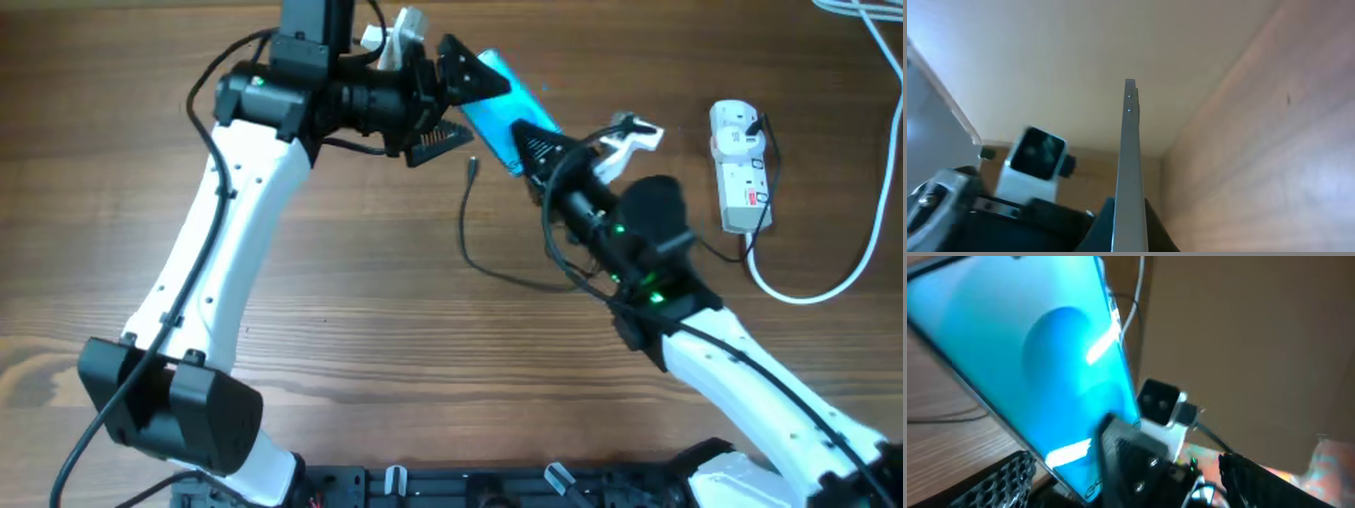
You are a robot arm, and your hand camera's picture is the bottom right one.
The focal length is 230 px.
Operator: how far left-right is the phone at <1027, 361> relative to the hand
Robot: It comes to 39 mm left.
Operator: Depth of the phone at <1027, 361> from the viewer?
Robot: Roughly 85 mm.
